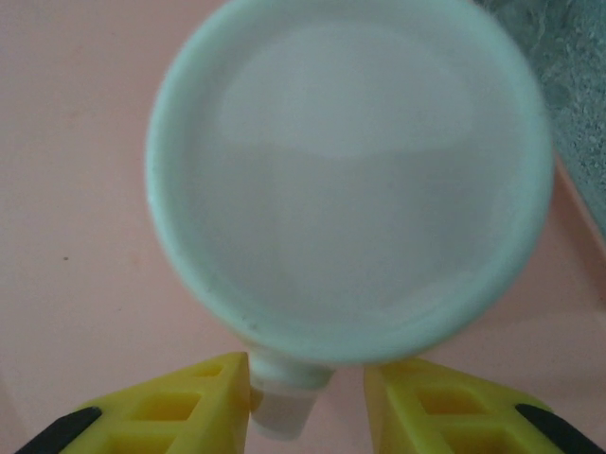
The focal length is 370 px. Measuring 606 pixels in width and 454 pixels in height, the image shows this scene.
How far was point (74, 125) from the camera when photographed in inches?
6.00

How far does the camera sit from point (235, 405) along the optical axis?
0.248ft

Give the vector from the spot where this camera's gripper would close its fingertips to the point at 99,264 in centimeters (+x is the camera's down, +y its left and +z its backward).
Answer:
(-2.0, 8.5, -5.7)

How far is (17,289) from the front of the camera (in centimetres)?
15.1

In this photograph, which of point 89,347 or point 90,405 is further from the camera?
point 89,347

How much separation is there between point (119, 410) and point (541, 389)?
0.153 metres

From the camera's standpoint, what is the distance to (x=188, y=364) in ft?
0.489

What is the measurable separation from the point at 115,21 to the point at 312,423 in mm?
184

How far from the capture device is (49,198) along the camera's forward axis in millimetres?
152

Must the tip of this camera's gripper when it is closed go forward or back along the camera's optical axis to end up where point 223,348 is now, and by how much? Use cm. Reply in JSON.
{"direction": "forward", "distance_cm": 5.5}

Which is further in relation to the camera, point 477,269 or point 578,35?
point 578,35

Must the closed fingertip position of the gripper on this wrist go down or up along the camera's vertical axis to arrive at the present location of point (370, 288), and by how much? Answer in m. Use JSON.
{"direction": "up", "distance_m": 0.026}

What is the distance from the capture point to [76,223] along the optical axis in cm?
15.1

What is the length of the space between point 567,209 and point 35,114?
0.217m

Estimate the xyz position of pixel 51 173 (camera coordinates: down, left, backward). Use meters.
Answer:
(-0.022, 0.105, -0.152)

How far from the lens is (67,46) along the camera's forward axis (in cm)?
15.3

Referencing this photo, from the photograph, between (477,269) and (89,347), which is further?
(89,347)

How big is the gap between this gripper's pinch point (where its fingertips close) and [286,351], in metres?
0.045

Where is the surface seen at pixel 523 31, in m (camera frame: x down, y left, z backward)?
(-0.081, -0.090, -0.151)

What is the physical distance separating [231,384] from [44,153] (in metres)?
0.138

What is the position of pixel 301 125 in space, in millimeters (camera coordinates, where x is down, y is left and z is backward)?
(-16, 0, -57)

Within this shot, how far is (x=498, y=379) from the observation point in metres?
0.145

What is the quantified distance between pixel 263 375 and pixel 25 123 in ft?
0.498

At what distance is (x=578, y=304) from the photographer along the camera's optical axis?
0.473 ft

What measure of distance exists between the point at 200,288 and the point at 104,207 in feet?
0.400
